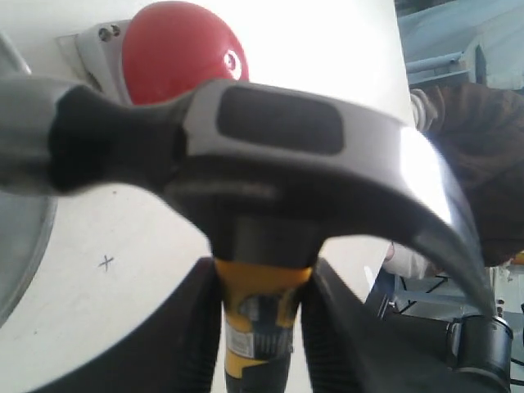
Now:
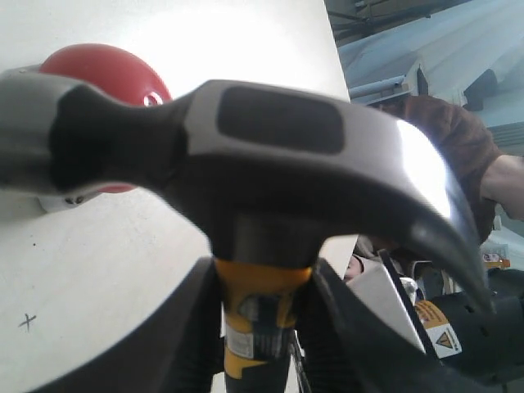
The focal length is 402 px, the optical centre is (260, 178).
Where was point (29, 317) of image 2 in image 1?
[108, 258]
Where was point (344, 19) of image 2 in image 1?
out of view
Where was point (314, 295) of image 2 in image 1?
on the gripper
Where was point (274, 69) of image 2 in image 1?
[333, 37]
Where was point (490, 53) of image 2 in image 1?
out of view
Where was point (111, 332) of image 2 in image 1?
[176, 281]
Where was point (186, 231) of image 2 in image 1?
hidden
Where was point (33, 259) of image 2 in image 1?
[112, 205]
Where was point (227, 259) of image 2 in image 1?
on the gripper
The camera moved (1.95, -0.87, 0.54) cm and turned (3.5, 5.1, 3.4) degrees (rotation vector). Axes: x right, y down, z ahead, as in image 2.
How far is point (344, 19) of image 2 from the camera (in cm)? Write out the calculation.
In image 1: out of view, so can't triangulate
Depth: about 200.2 cm
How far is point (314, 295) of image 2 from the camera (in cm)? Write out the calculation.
In image 1: it moves with the camera, so can't triangulate
Depth: about 9.7 cm
